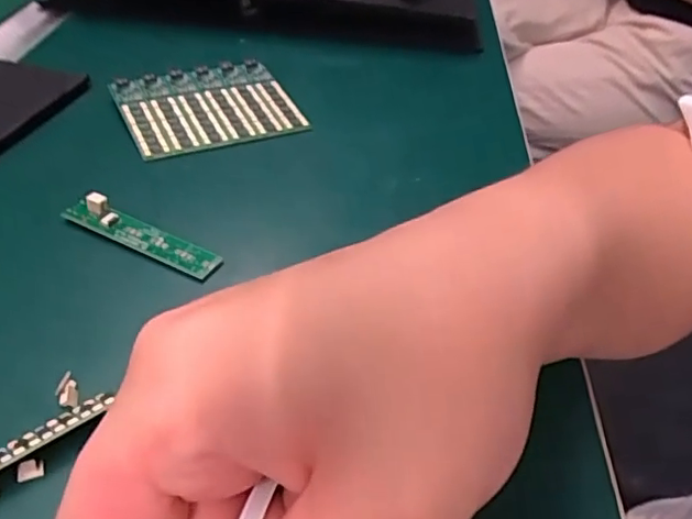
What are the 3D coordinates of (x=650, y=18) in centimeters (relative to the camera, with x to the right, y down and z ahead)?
(41.3, -32.8, 88.7)

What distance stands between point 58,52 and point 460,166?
32.5 centimetres

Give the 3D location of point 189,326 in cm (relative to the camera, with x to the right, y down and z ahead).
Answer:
(-2.8, 1.2, 11.0)

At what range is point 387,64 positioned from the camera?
1.587 feet

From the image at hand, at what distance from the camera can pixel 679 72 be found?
0.861m

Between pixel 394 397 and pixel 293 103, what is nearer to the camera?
pixel 394 397

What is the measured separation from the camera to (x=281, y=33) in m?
0.514

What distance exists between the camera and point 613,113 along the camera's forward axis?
34.95 inches

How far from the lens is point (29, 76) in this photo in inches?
16.48

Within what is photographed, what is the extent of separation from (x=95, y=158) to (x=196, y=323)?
26.5 centimetres

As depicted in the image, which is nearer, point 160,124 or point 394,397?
point 394,397

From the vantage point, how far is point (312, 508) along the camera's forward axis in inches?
4.39

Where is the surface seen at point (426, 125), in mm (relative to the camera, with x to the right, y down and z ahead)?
(50, -84, 404)

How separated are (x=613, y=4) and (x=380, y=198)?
0.808 m

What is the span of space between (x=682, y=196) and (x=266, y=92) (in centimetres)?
25.6

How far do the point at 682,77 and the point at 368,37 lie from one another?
562mm

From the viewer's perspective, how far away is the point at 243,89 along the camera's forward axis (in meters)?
0.407

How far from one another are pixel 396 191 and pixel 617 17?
30.35 inches

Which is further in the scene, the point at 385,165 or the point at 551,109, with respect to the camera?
the point at 551,109

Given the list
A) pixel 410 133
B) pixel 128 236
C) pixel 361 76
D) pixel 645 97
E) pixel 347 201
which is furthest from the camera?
pixel 645 97

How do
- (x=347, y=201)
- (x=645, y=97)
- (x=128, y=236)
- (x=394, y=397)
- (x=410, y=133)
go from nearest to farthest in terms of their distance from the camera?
(x=394, y=397)
(x=128, y=236)
(x=347, y=201)
(x=410, y=133)
(x=645, y=97)

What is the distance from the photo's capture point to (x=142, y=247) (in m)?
0.291

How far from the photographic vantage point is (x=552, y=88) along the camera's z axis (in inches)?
36.72
